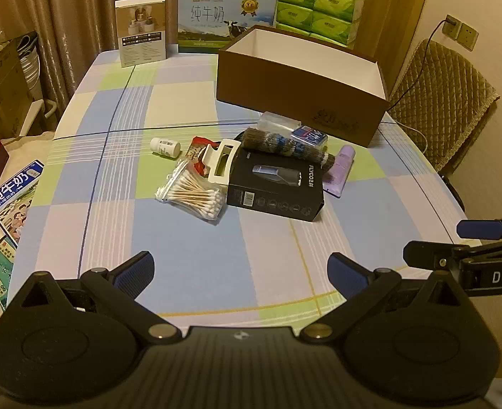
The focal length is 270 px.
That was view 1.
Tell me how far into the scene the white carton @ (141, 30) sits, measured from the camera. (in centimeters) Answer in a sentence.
The camera's distance to the white carton @ (141, 30) comes out to 54.4 centimeters.

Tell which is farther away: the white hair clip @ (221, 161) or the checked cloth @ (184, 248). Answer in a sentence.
When the white hair clip @ (221, 161) and the checked cloth @ (184, 248) are compared by camera distance, the farther is the white hair clip.

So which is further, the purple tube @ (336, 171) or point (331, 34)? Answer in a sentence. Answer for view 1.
Of the purple tube @ (336, 171) and point (331, 34), the one with the larger depth is point (331, 34).

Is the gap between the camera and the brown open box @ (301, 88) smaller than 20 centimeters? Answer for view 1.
No.

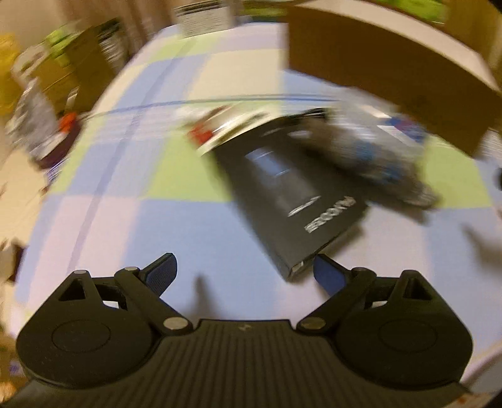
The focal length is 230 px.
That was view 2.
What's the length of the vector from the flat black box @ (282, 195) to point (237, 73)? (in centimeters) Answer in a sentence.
The flat black box @ (282, 195) and point (237, 73) sit about 27.5 centimeters from each other.

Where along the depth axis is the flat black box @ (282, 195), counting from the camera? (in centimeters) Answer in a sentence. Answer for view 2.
The estimated depth of the flat black box @ (282, 195) from the camera is 17.3 centimeters.

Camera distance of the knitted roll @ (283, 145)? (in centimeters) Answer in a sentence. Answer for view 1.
Looking through the camera, the knitted roll @ (283, 145) is about 37.1 centimeters away.

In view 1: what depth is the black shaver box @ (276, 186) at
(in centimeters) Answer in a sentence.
Measured from the camera, the black shaver box @ (276, 186) is 35.1 centimeters away.

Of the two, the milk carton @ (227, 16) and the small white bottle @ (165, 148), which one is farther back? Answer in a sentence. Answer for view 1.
Of the pair the milk carton @ (227, 16) and the small white bottle @ (165, 148), the one farther out is the milk carton.

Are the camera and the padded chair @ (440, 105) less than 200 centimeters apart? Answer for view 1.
Yes.

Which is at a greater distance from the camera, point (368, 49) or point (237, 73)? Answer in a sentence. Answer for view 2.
Given point (368, 49) and point (237, 73), the farther one from the lens is point (237, 73).

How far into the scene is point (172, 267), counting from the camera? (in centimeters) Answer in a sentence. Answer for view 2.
Along the camera's viewing axis, point (172, 267) is 12.8 centimeters out.

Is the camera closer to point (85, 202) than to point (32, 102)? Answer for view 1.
Yes.

